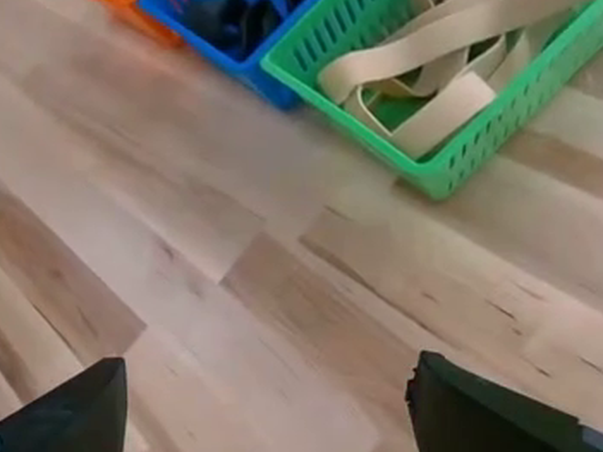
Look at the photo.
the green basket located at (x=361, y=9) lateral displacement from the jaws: right: 6.1 centimeters
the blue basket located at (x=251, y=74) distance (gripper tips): 21.8 centimeters
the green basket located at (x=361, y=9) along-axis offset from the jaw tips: 22.5 centimeters
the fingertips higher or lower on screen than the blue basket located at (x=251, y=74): lower
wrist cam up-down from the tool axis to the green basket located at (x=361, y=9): up: 8.9 centimeters
